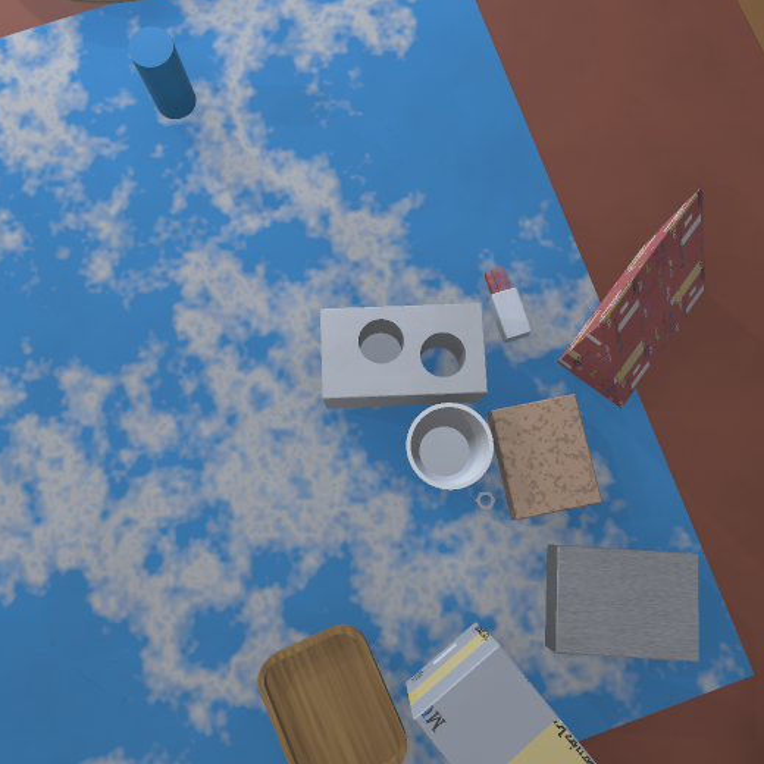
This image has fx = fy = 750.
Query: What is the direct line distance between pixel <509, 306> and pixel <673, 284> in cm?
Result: About 9 centimeters
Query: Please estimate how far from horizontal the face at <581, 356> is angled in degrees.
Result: About 90 degrees
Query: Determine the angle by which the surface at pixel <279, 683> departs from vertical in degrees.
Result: About 90 degrees
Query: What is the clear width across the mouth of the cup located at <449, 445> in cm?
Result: About 4 centimeters
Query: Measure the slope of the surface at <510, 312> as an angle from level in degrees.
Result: About 0 degrees
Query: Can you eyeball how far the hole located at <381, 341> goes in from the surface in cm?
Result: About 3 centimeters
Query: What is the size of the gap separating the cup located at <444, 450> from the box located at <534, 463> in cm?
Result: About 1 centimeter
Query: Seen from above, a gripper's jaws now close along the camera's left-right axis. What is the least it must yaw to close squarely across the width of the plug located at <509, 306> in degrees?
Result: About 20 degrees
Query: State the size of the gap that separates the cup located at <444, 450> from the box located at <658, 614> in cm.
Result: About 6 centimeters
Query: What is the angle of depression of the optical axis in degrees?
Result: About 79 degrees
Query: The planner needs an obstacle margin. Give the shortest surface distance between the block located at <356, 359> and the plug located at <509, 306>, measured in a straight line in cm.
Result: About 1 centimeter
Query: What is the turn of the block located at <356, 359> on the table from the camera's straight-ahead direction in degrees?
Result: About 85 degrees
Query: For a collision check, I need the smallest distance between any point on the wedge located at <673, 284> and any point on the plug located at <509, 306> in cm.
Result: About 2 centimeters
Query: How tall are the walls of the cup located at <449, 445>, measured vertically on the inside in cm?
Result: About 3 centimeters
